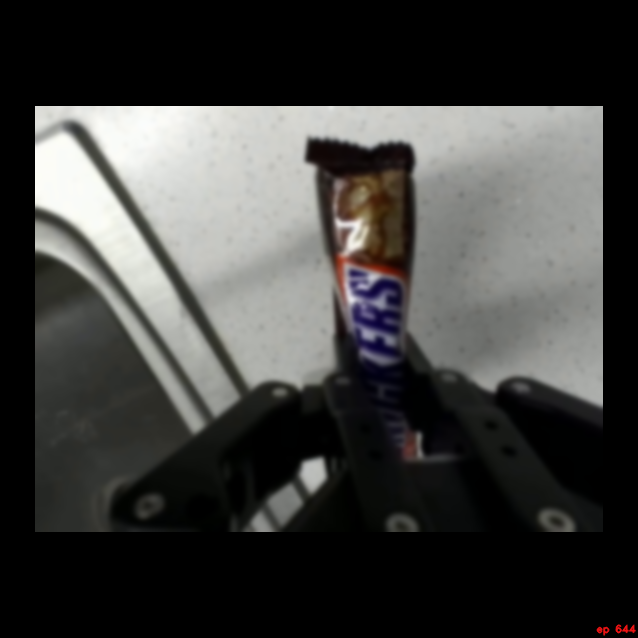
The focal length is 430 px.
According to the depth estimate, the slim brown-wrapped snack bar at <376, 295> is 13.5 centimetres from the camera.
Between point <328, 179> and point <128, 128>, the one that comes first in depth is point <328, 179>.
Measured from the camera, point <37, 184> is 22.2 centimetres away.
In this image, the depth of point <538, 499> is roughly 7.7 centimetres.
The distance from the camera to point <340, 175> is 12.5 centimetres.
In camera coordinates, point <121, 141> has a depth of 21.8 centimetres.
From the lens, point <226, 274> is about 24.2 centimetres away.
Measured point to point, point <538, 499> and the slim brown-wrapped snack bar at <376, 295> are 7.2 centimetres apart.
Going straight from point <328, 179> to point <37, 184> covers 18.3 centimetres.
